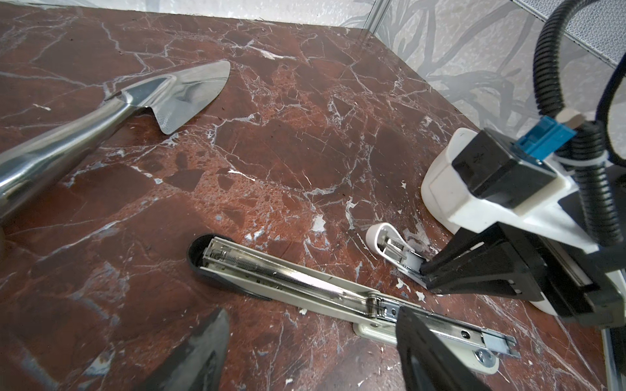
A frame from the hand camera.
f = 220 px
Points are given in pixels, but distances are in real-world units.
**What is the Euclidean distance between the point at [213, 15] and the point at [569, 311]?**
57.3 cm.

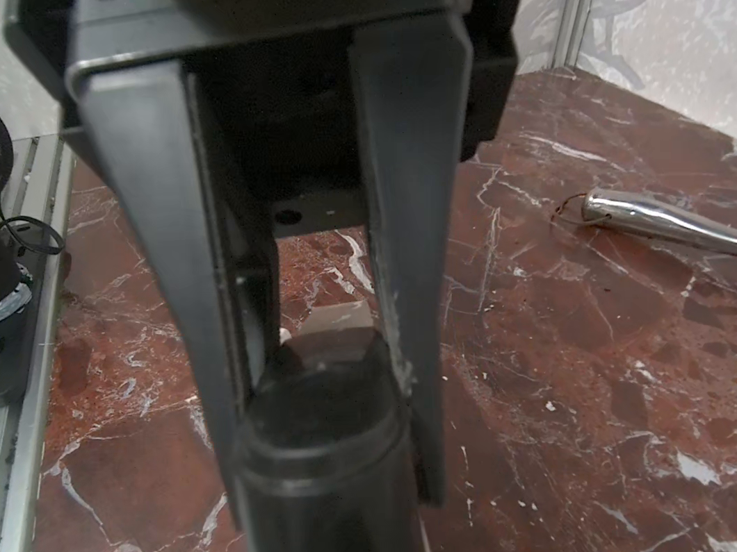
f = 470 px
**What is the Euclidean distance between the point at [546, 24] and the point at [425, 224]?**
81.4 cm.

